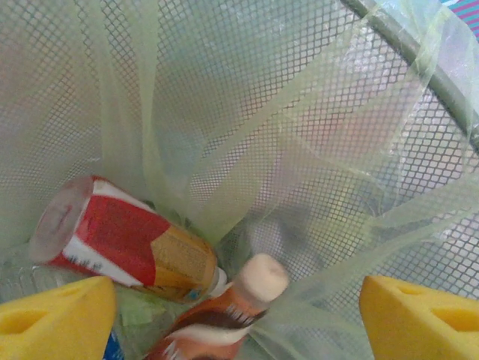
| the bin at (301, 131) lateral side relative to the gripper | right |
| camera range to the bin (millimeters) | 169 |
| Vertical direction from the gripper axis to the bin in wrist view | up |
